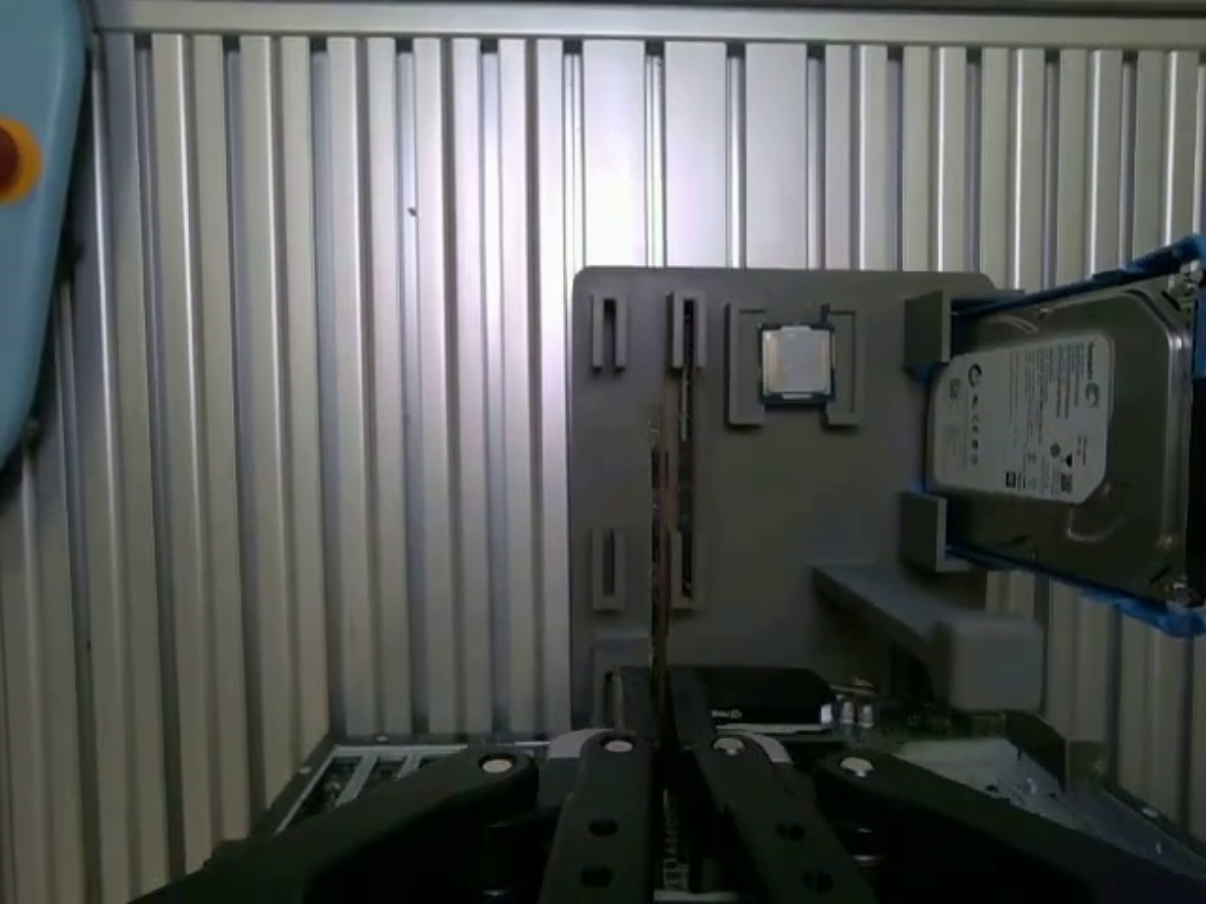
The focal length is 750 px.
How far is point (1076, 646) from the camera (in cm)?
37.9
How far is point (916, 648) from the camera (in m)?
0.250
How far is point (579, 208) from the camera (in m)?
0.354
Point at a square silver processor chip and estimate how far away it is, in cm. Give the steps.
Location: (798, 353)
Endpoints: (797, 326), (797, 400)
Apparent span = 400 - 326 = 74 px
Physical span ≈ 3.4 cm
Distance from the camera = focal length × physical span / apparent span = 750 × 3.4 / 74 = 34.5 cm
